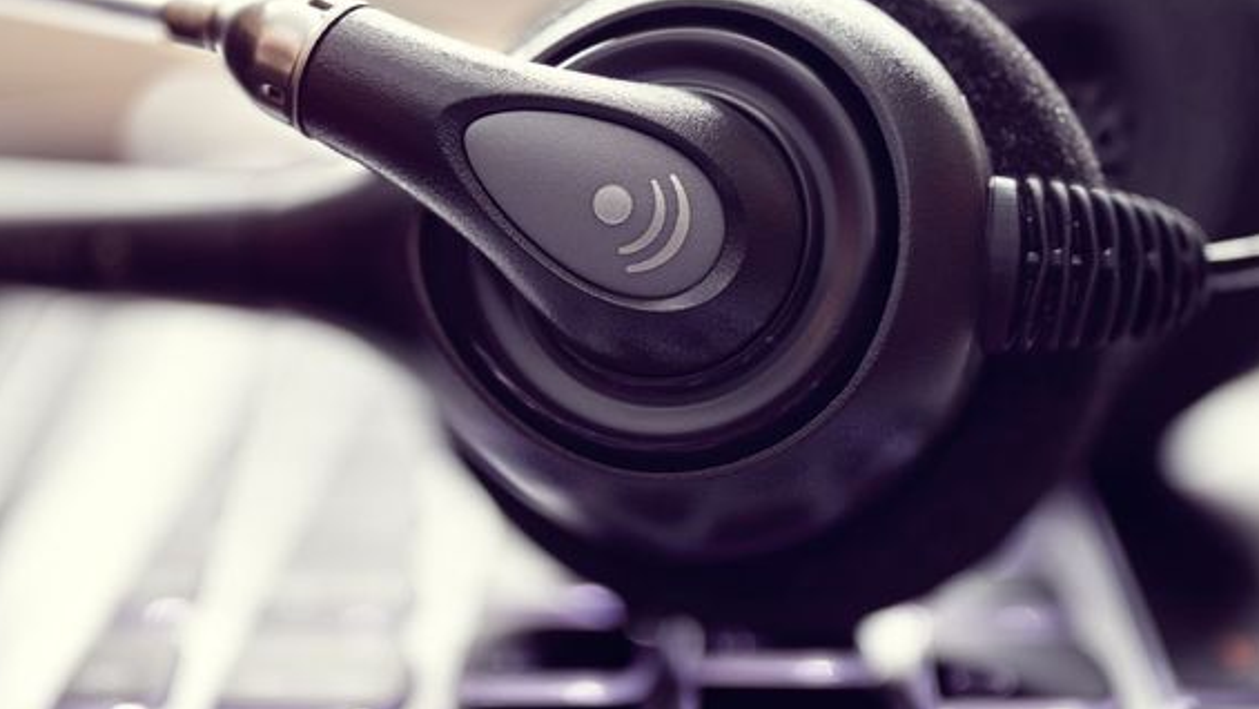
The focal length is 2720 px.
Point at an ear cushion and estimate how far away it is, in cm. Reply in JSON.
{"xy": [999, 406], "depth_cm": 19.8}
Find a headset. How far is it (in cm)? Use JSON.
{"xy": [689, 221], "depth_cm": 18.8}
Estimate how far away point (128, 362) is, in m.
0.26
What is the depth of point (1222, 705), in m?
0.20
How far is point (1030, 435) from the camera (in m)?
0.20
